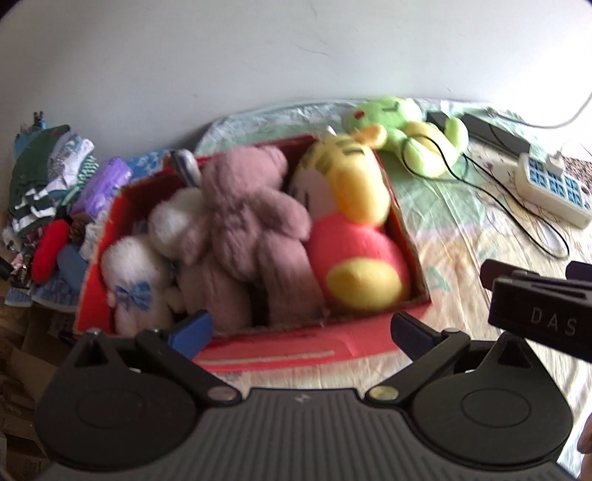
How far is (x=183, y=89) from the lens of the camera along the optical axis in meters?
0.514

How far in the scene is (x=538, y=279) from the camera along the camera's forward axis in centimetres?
8.6

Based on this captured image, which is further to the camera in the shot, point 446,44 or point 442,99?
point 442,99

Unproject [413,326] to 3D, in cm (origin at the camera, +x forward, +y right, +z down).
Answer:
(11.1, 4.7, 3.5)

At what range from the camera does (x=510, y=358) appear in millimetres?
71

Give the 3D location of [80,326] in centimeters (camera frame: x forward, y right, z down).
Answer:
(17.8, -20.2, 7.2)

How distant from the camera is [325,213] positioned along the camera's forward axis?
8.10 inches

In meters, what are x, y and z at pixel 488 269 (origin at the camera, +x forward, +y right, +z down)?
(0.138, 0.109, 0.014)

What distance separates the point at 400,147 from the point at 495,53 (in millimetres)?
425

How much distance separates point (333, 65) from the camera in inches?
18.80

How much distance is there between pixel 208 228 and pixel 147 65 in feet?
1.792

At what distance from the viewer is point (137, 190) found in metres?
0.278

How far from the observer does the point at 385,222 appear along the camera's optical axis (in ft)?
0.665

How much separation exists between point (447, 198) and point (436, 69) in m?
0.335

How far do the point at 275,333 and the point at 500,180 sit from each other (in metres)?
0.427

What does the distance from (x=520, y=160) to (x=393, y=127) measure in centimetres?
23.3

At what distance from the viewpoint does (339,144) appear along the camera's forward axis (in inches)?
8.20

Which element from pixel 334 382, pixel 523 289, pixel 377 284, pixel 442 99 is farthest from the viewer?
pixel 442 99

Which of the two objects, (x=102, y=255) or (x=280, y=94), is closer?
(x=102, y=255)

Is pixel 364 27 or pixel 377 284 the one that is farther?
pixel 364 27

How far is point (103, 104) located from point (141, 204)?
0.510m

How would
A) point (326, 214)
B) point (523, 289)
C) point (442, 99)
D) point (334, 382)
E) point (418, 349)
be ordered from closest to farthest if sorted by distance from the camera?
1. point (523, 289)
2. point (418, 349)
3. point (326, 214)
4. point (334, 382)
5. point (442, 99)

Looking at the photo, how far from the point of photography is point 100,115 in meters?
0.536
